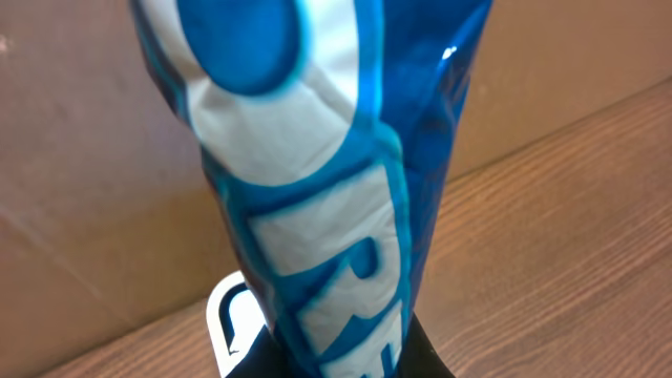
depth to the spot at pixel (134,278) ... 0.24 m
foreground pick, the spot at pixel (30,27) vs the spot at pixel (596,87) ... the spot at pixel (30,27)
farther item, the spot at pixel (151,257) vs the spot at pixel (591,46) ... the spot at pixel (591,46)
the spot at pixel (26,143) / the spot at pixel (579,278) distance ... 0.41 m
Euclidean distance the spot at pixel (591,46) to the spot at pixel (134,278) ... 0.47 m
farthest of the spot at pixel (26,143) and the spot at pixel (579,278) ... the spot at pixel (579,278)
